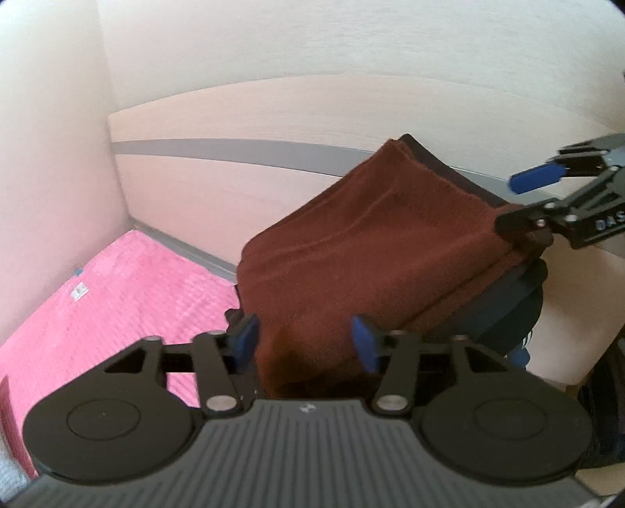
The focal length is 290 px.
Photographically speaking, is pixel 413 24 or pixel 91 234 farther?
pixel 91 234

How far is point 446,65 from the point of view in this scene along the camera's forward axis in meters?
0.31

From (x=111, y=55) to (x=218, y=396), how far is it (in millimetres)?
1145

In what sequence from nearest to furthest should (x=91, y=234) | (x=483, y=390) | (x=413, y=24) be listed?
(x=483, y=390) < (x=413, y=24) < (x=91, y=234)

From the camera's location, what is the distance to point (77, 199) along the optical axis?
78.3cm

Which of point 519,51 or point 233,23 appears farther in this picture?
point 233,23

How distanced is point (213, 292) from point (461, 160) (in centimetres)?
66.1

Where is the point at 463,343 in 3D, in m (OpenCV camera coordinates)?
(0.052, 0.032, 0.087)

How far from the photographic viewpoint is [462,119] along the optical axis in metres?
0.33

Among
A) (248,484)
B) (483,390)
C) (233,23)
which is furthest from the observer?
(233,23)

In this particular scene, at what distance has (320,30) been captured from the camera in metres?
0.37

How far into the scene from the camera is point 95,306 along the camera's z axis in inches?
28.84

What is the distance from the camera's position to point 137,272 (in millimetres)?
844

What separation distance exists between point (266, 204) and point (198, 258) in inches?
14.93

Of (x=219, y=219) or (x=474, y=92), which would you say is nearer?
(x=474, y=92)

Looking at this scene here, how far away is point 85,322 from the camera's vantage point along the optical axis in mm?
682

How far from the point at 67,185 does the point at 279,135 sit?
2.728 feet

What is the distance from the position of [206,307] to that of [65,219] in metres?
0.66

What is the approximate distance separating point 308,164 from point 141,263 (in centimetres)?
71.8

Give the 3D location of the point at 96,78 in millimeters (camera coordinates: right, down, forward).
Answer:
(-767, -610, 685)

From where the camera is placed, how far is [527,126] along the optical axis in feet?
0.91

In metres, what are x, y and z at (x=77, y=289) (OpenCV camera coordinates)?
(-0.854, 0.146, 0.803)

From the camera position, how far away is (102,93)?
2.403 feet
